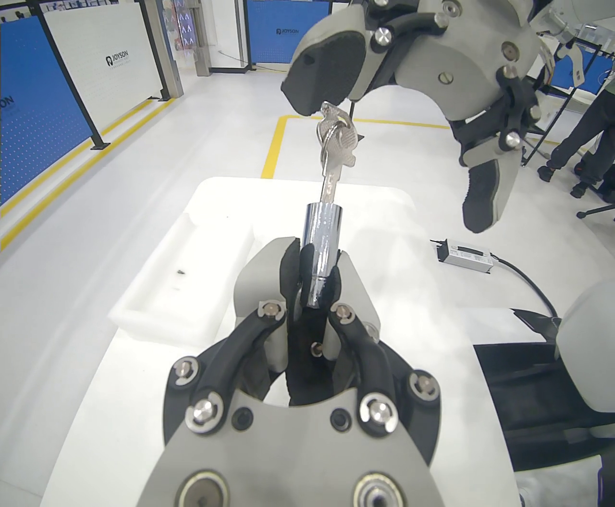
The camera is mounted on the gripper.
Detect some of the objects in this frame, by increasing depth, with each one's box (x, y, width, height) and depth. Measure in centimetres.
white foam tray: [110, 213, 145, 134], 40.6 cm
silver power adapter: [435, 239, 59, 34], 128.8 cm
white partition panel: [44, 3, 117, 128], 204.2 cm
white partition panel: [201, 0, 47, 70], 355.5 cm
blue partition panel: [247, 0, 82, 63], 384.0 cm

